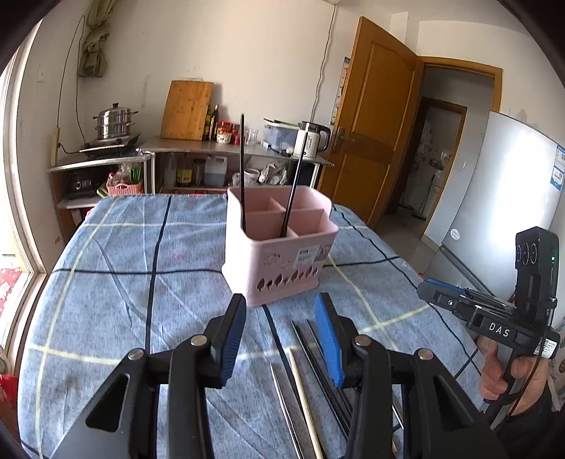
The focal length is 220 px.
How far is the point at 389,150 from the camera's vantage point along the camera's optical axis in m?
1.524

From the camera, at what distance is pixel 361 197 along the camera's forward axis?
172.0 centimetres

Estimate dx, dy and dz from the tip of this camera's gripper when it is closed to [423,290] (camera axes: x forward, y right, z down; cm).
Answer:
(4.0, 13.8, 1.0)

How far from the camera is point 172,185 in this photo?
133.9cm

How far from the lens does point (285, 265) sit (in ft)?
0.946

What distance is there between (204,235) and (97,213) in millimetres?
298

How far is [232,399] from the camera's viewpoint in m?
0.178

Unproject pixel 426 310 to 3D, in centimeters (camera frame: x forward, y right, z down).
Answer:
(33.9, 28.6, 13.1)

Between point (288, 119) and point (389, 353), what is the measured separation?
5.675 ft

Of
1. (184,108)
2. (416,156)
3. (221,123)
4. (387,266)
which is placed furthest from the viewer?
(416,156)

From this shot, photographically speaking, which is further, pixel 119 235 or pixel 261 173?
pixel 261 173

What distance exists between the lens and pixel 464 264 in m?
0.741

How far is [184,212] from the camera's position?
1.522ft

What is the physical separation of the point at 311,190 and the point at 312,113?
1.518 m

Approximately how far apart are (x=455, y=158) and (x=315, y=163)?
2139mm

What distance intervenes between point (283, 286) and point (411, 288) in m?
0.285

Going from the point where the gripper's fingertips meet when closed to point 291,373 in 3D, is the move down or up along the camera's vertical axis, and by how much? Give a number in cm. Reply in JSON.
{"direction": "down", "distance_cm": 11.6}

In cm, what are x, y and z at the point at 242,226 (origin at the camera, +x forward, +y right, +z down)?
(25.4, -4.4, -2.0)

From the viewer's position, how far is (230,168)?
1.517m

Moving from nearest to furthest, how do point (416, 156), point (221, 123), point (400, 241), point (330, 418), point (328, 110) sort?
1. point (330, 418)
2. point (221, 123)
3. point (328, 110)
4. point (400, 241)
5. point (416, 156)

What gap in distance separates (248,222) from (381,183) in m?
1.784

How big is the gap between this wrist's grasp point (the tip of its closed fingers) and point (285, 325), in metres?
0.164

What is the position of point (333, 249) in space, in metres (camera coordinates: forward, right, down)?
(0.461, 0.116, 0.013)

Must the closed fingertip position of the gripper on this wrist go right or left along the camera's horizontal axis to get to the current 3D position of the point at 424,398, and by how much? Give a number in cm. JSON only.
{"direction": "right", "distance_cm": 4.4}

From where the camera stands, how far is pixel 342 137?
1.340 meters

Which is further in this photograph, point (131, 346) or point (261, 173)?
point (261, 173)

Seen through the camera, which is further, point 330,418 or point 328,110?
point 328,110
